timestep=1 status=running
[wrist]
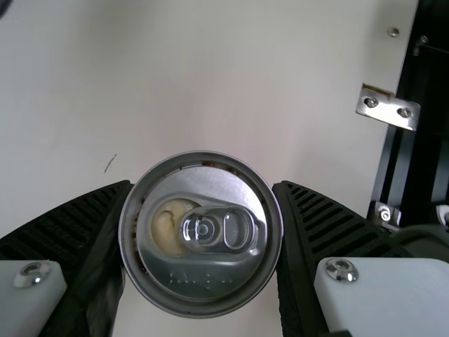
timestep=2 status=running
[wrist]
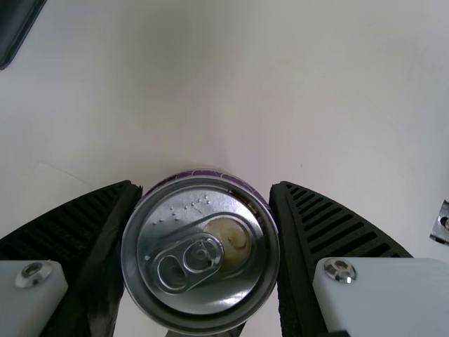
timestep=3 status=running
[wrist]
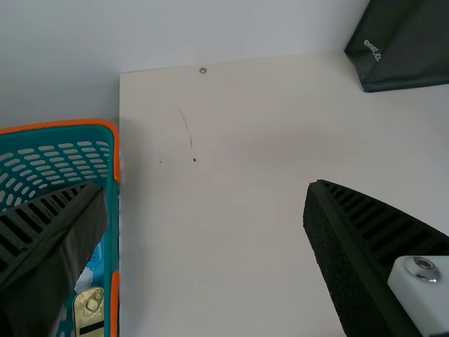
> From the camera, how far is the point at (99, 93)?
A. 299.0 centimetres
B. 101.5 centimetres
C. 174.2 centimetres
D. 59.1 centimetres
D. 59.1 centimetres
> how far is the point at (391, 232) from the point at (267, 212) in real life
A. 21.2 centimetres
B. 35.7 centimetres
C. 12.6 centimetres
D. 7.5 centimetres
B. 35.7 centimetres
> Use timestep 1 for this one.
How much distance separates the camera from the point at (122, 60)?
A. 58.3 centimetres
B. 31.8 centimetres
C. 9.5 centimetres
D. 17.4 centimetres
B. 31.8 centimetres
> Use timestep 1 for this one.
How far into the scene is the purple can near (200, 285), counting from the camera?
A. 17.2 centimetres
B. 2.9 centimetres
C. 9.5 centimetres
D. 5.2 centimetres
C. 9.5 centimetres
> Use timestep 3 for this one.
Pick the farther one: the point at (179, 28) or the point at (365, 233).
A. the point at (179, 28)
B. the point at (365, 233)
A. the point at (179, 28)
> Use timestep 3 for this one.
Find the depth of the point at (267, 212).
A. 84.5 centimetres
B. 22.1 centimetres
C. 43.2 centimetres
C. 43.2 centimetres
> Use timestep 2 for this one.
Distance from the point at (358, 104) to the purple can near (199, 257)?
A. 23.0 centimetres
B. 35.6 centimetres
A. 23.0 centimetres
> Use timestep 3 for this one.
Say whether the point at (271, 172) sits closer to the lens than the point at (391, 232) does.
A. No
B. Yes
A. No
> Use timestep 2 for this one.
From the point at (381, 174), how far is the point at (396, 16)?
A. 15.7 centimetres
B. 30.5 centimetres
A. 15.7 centimetres
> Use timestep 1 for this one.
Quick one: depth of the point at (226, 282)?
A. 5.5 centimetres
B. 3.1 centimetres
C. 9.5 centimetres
C. 9.5 centimetres
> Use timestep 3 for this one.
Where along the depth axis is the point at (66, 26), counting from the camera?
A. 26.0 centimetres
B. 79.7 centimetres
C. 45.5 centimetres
C. 45.5 centimetres
